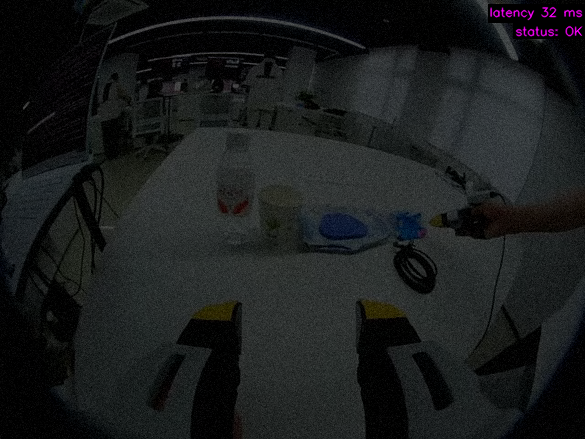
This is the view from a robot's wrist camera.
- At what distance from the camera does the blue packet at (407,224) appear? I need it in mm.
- 459 mm
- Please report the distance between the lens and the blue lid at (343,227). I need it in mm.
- 383 mm
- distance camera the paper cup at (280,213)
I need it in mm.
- 282 mm
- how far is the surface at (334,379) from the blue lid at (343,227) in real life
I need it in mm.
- 279 mm
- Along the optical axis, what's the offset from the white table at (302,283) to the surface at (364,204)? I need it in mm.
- 237 mm
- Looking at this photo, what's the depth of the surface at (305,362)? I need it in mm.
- 180 mm
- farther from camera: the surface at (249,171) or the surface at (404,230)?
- the surface at (404,230)
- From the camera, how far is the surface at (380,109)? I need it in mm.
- 3129 mm
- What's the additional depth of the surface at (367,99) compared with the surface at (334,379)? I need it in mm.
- 3250 mm
